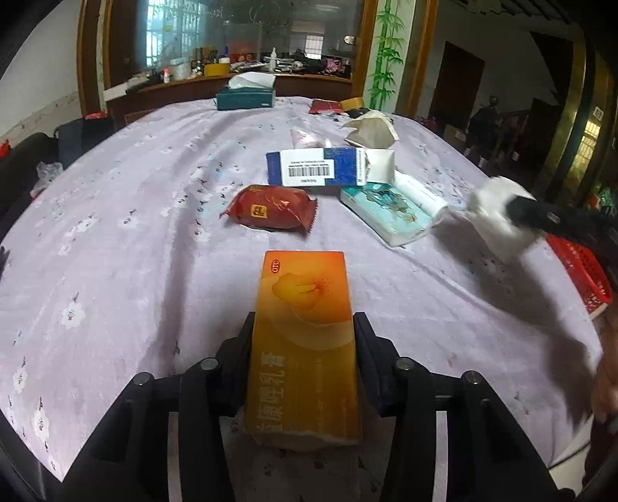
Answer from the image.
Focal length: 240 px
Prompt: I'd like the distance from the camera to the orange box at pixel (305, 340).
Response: 0.10 metres

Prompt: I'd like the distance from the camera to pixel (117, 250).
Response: 0.15 metres

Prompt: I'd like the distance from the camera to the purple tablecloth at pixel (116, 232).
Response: 0.16 metres

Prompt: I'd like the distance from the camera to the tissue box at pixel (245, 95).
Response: 0.47 metres

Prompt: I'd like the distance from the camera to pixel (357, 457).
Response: 0.08 metres

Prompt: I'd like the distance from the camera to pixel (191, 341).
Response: 0.11 metres

